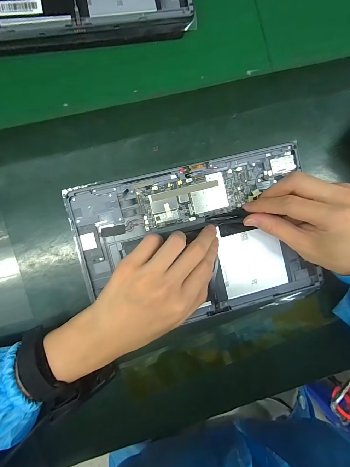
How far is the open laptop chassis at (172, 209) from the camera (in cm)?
25.9
